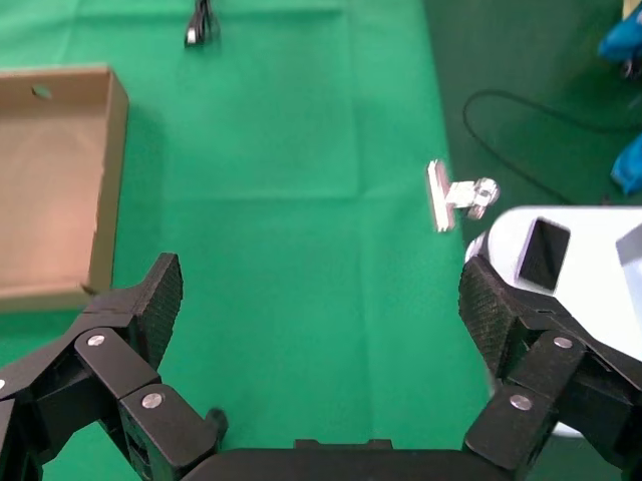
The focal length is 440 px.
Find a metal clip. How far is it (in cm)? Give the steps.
Position in the image: (472, 194)
Edges: (429, 197), (497, 187)
Apparent span = sqrt((497 - 429)^2 + (197 - 187)^2) = 69 px
True span ≈ 6.7 cm
Depth = focal length * true span / apparent span = 440 * 6.7 / 69 = 42.7 cm
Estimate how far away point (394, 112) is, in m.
0.49
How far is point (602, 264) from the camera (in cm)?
39.3
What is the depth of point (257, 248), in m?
0.43
